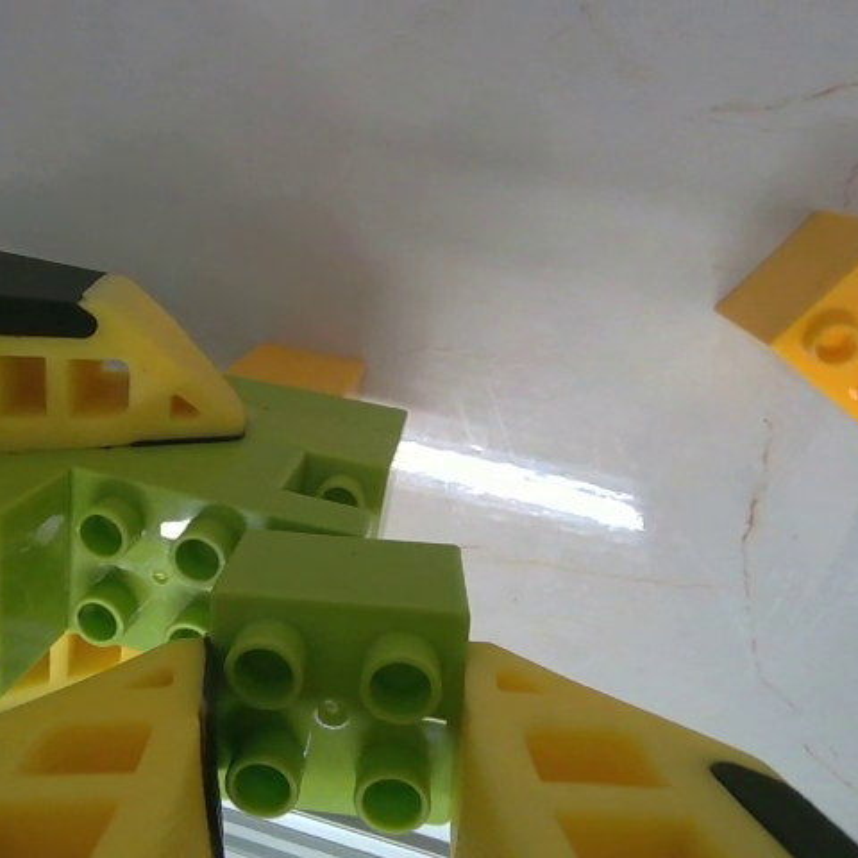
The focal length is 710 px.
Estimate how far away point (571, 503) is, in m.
0.208
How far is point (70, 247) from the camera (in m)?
0.211
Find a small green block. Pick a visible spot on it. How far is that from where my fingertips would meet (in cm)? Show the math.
Where the fingertips would meet: at (335, 680), depth ≈ 9.4 cm
Small green block: at (338, 633), depth ≈ 8.4 cm
Ahead = object depth − fingertip depth = 8.4 − 9.4 = -1.0 cm
Right of the fingertips ≈ 0.0 cm
Down from the fingertips ≈ -0.9 cm
Distance = √(ahead² + right² + down²) = √((-1.0)² + 0.0² + (-0.9)²) = 1.3 cm
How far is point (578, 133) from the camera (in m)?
0.173
